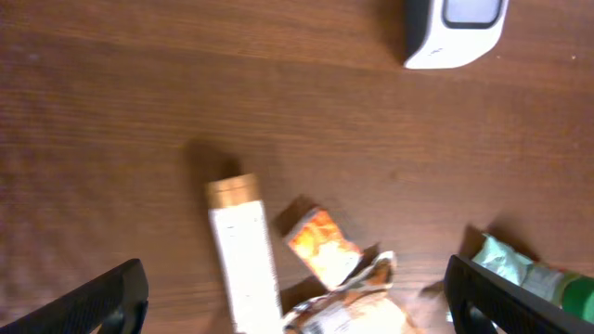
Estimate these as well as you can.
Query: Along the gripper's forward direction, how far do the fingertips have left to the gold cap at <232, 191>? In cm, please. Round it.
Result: around 17 cm
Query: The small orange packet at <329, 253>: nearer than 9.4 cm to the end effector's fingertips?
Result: no
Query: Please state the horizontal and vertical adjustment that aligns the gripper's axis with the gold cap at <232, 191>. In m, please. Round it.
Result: left 0.06 m and down 0.07 m
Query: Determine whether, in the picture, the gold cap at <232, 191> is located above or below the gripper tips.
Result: above
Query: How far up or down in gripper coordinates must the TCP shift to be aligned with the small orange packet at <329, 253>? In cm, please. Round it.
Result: down 15 cm
